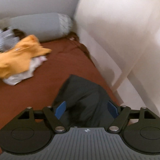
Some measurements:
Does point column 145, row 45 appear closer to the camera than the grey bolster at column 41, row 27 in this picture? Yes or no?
yes

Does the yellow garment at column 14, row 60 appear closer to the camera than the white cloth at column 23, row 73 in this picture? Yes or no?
yes

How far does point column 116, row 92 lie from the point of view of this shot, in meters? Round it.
0.37 meters

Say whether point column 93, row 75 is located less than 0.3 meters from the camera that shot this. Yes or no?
no

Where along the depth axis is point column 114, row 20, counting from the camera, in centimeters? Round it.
29 centimeters

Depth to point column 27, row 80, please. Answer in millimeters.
298 millimeters

